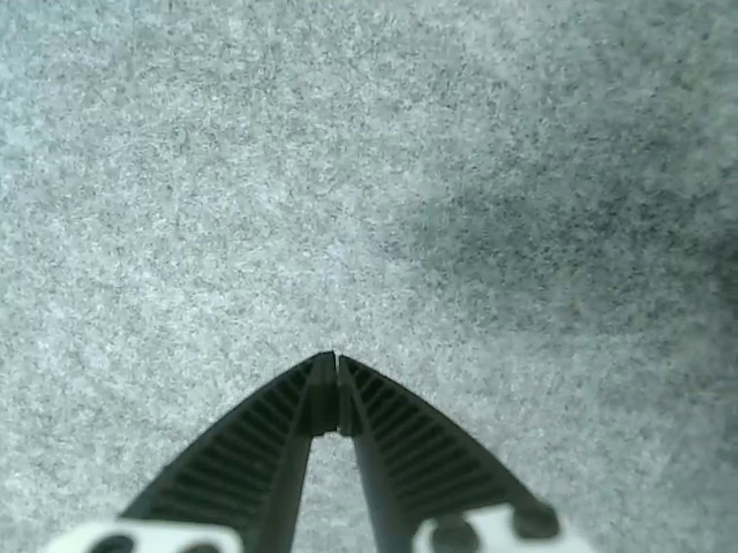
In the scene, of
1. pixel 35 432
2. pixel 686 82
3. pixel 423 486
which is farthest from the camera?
pixel 35 432

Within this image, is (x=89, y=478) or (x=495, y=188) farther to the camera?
(x=89, y=478)

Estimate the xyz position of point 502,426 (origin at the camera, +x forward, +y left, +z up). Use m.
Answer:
(0.186, -0.048, -0.053)

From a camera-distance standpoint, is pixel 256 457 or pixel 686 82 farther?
pixel 686 82

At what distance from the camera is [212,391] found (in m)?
0.20

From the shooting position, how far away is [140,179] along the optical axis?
18.6 cm

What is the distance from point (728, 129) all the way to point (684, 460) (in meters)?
0.11

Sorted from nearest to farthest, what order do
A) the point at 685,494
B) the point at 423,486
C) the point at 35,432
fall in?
1. the point at 423,486
2. the point at 685,494
3. the point at 35,432

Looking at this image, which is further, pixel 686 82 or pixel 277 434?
pixel 686 82

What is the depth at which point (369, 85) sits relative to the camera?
6.74 inches

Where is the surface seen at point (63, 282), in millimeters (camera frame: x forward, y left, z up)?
(197, 114, -2)

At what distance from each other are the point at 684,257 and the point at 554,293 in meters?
0.04

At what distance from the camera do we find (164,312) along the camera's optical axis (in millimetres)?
194

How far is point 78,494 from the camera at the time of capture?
213mm

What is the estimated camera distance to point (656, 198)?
16.7 centimetres

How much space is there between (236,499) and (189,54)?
15.1 cm

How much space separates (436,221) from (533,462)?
0.305ft

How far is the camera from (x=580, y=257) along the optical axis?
172 millimetres

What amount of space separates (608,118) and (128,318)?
0.593 ft

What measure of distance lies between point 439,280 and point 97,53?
0.465 ft

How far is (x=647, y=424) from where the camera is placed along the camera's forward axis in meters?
0.18

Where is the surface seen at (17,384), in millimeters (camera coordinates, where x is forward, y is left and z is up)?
(207, 139, -42)

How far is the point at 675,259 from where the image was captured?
169mm
